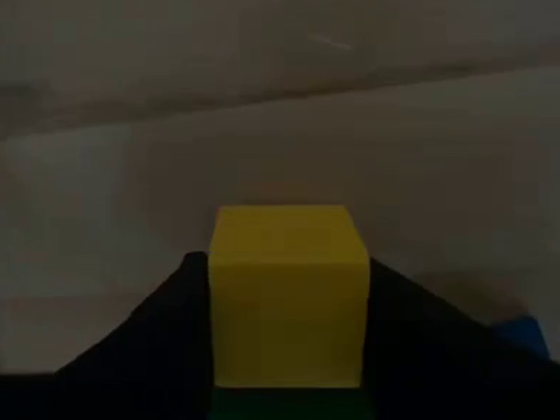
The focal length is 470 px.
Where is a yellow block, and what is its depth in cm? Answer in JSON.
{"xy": [287, 251], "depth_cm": 9.1}
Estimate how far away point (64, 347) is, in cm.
14.2
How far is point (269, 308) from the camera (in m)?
0.088
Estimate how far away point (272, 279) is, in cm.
8.6
